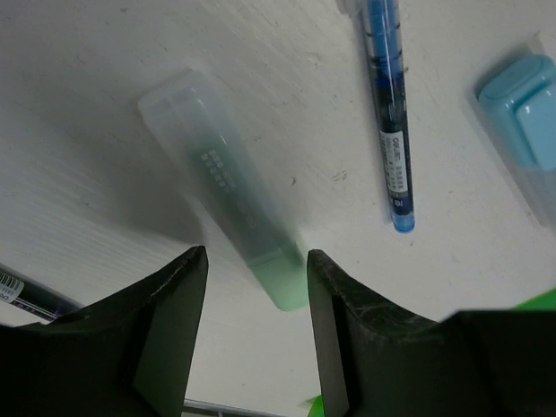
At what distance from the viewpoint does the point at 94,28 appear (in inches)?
3.69

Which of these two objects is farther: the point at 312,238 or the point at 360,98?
the point at 312,238

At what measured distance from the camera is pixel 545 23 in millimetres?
118

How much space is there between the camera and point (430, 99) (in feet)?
0.423

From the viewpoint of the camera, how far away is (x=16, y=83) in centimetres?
9.9

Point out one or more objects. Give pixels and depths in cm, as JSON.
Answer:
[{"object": "dark pen", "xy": [15, 296], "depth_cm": 14.3}, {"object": "blue pen", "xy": [388, 111], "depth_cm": 12.0}, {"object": "light blue capped marker", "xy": [525, 111], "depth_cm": 11.9}, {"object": "pale green marker", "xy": [226, 179], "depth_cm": 13.4}]

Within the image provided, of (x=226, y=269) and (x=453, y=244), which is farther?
(x=453, y=244)

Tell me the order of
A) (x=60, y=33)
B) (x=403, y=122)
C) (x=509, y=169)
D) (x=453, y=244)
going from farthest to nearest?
(x=453, y=244) > (x=509, y=169) > (x=403, y=122) > (x=60, y=33)

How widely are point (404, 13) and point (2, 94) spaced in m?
0.122

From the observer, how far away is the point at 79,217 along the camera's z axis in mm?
133

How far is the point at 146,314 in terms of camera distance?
79 millimetres

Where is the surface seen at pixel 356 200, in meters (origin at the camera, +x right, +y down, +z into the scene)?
(0.034, -0.004, 0.155)

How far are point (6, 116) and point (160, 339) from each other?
8.2 cm

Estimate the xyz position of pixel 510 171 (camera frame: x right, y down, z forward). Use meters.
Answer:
(0.106, -0.017, 0.162)

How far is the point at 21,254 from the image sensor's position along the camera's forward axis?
140mm

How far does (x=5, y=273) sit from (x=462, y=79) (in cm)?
19.4

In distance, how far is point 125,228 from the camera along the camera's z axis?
0.141m

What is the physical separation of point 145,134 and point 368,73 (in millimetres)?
77
